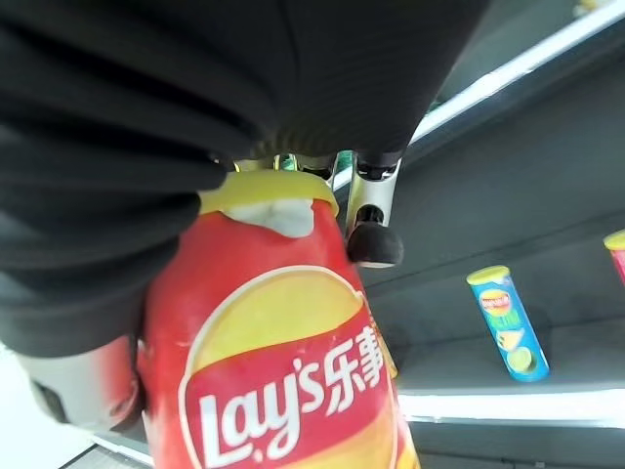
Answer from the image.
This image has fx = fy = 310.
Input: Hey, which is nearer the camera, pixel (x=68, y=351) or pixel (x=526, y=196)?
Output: Pixel (x=68, y=351)
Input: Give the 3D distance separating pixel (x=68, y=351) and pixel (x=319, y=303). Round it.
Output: About 2 in
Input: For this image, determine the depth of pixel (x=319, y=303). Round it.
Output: About 3 in
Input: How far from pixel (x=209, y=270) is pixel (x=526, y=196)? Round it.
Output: About 28 in
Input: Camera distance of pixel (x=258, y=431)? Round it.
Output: About 3 in
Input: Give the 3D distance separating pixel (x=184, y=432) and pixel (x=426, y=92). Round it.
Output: About 4 in
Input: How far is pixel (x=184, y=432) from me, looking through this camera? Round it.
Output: About 3 in
